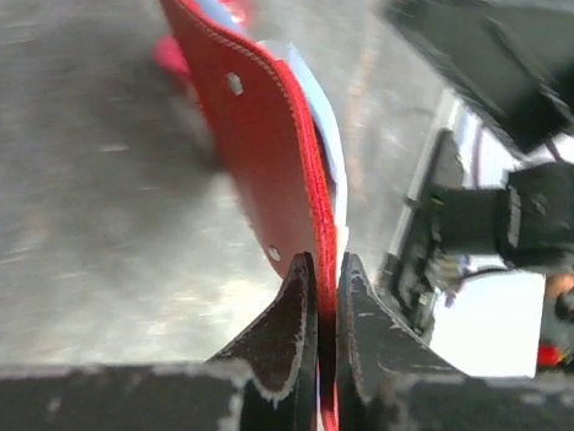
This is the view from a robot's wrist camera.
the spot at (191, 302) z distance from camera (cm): 25
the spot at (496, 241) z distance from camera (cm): 43
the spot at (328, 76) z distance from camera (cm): 34
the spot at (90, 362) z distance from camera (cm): 20
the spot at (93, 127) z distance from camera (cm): 21
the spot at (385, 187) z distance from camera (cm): 41
